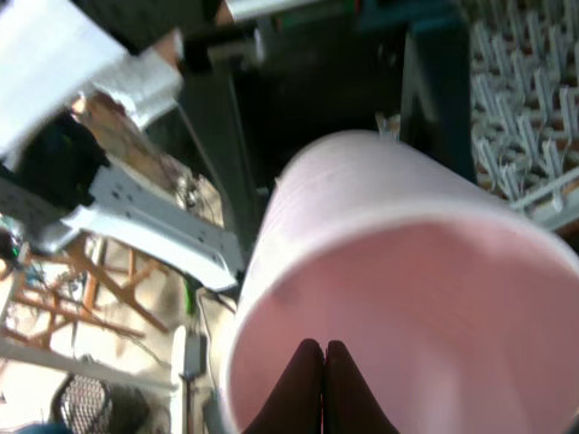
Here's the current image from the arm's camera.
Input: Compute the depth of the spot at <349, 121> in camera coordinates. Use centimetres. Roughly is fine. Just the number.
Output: 16
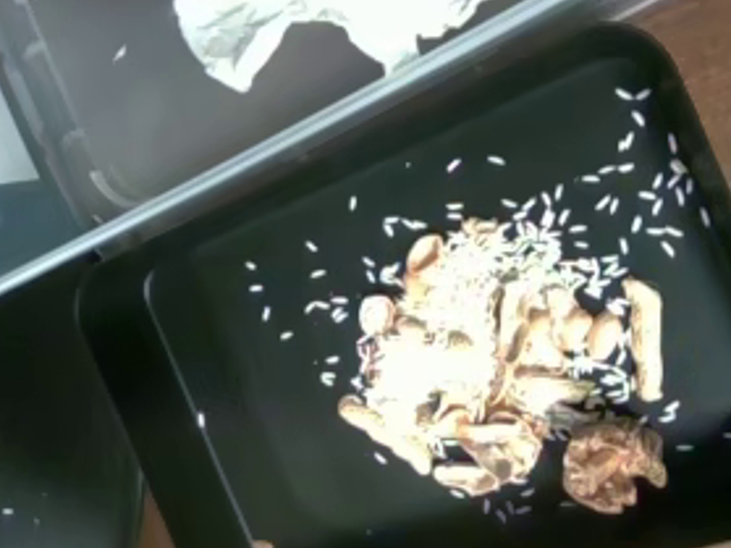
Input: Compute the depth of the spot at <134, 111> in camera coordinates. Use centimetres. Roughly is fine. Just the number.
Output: 39
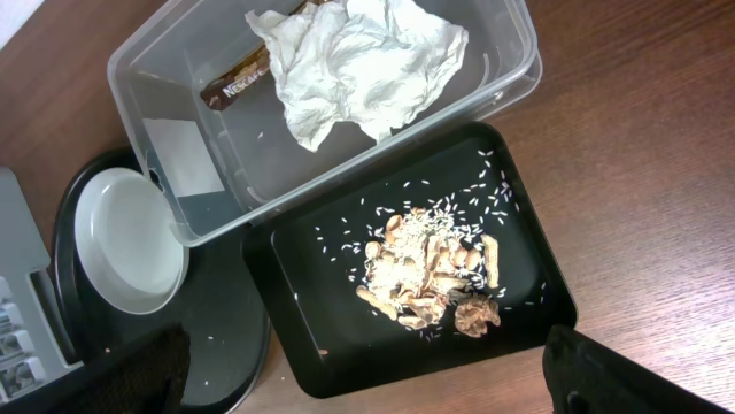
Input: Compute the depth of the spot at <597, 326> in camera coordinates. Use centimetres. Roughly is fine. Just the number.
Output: 31
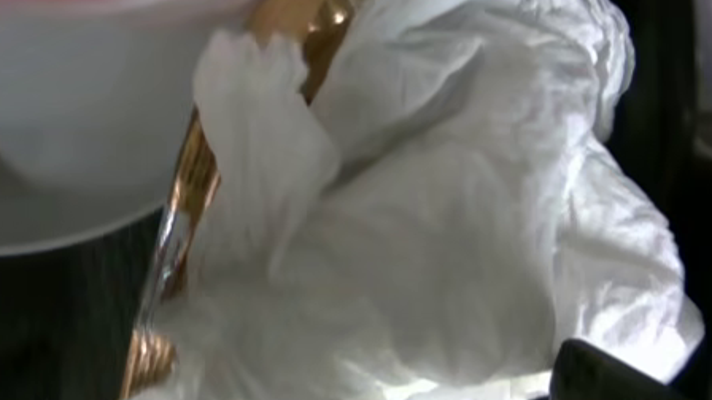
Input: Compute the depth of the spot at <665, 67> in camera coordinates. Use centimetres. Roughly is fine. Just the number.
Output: 13
